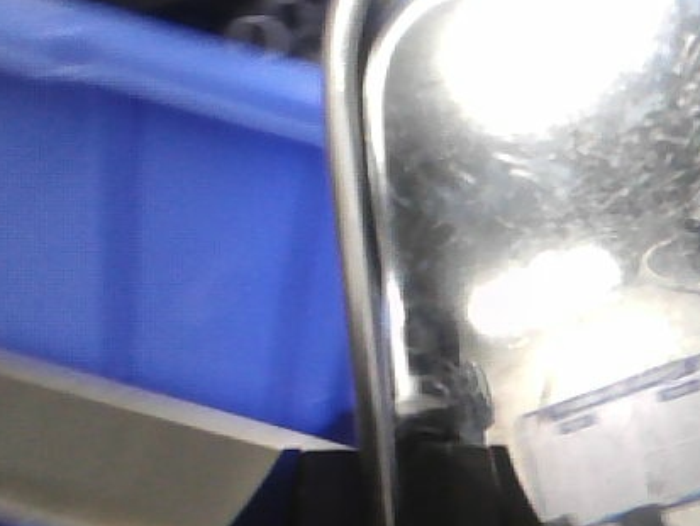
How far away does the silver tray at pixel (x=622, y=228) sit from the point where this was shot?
~5.9 in
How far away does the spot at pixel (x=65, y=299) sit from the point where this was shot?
~14.7 in
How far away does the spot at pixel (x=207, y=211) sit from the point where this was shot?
~12.6 in
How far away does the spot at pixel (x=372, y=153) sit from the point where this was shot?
~5.5 in
